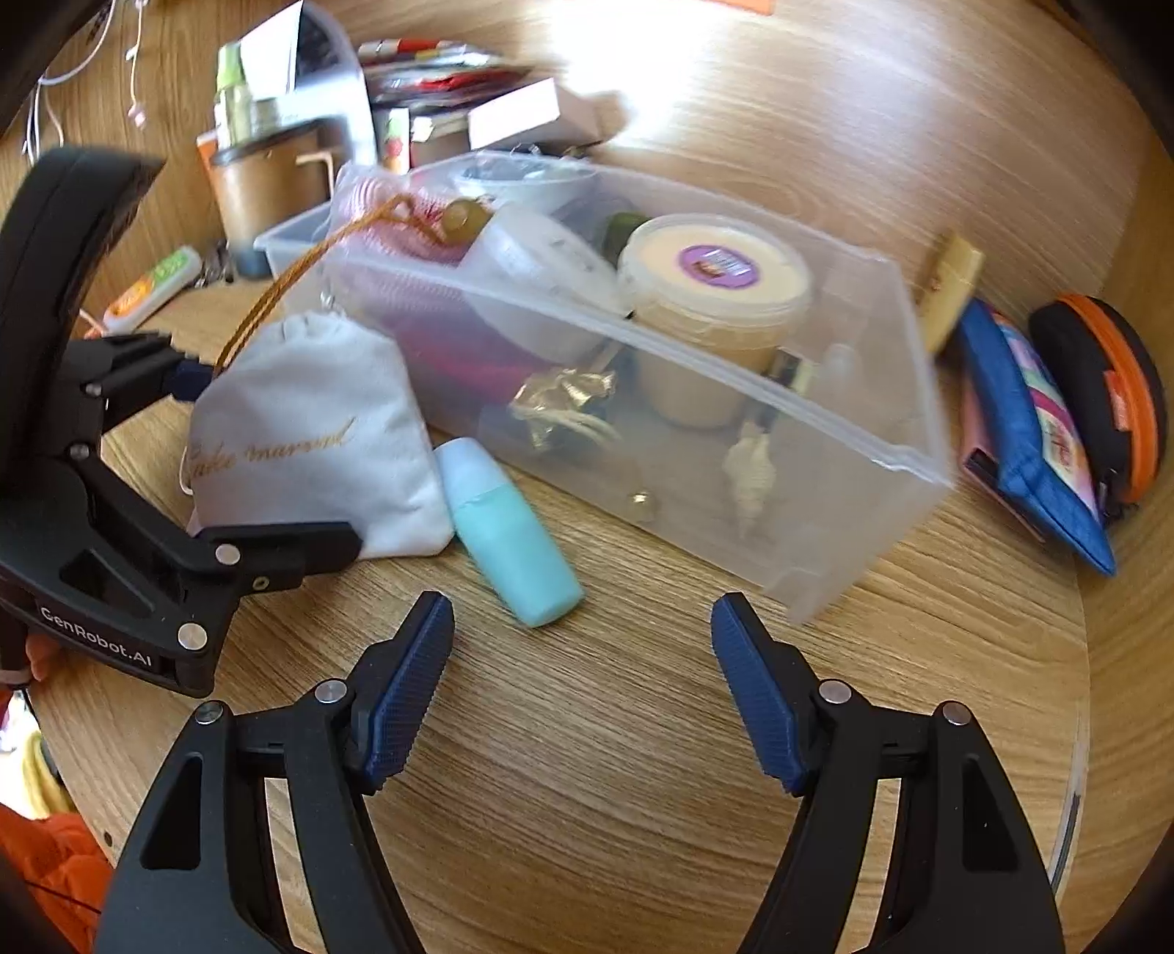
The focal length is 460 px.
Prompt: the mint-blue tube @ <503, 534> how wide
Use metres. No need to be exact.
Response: About 0.02 metres

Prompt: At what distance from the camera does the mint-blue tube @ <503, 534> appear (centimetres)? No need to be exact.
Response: About 13 centimetres

